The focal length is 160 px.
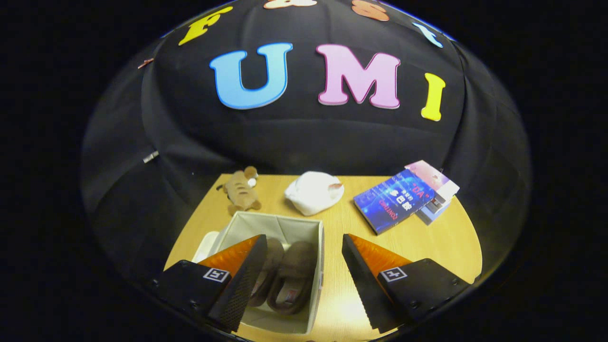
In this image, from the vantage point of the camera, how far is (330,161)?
0.703 metres

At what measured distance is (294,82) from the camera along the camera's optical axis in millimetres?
467

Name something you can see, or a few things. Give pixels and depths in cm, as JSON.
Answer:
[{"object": "table", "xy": [427, 242], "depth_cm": 34.8}, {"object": "brown plush toy", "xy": [241, 190], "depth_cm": 54.4}, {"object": "open fabric storage box", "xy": [304, 228], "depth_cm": 30.7}, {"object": "white crumpled cloth", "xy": [313, 191], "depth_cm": 44.7}]

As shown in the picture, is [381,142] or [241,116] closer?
[241,116]

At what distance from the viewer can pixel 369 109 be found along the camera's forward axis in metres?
0.536

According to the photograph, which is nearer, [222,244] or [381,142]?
[222,244]

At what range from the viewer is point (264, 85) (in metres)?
0.468

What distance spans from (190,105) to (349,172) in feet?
2.800

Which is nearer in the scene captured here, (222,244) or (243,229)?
(222,244)

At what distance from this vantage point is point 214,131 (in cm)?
59.3

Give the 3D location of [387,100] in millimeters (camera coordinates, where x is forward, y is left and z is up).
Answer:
(505, -330, 361)

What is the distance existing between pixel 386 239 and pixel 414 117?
619 millimetres

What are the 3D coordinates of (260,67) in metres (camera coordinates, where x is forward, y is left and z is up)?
(0.414, 0.173, 0.464)

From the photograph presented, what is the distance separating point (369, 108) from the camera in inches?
21.00

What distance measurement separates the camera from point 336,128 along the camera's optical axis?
0.594 metres

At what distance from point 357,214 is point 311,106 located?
1.566ft

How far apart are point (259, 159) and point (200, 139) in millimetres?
336

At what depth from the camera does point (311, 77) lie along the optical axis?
0.454 metres
